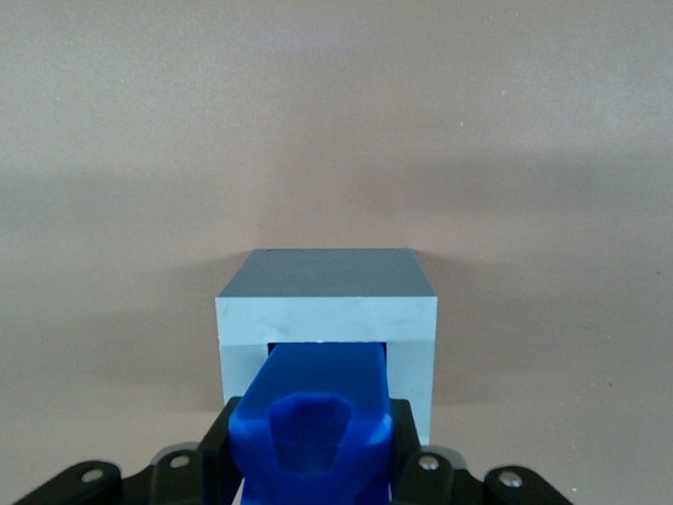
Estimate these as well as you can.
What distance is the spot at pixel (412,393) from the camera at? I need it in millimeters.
195 mm
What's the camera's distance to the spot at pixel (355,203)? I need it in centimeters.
25.2 cm
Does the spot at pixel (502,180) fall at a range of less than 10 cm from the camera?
no
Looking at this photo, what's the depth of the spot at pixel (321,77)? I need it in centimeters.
23.6 cm
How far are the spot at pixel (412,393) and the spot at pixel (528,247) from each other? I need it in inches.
4.7 in
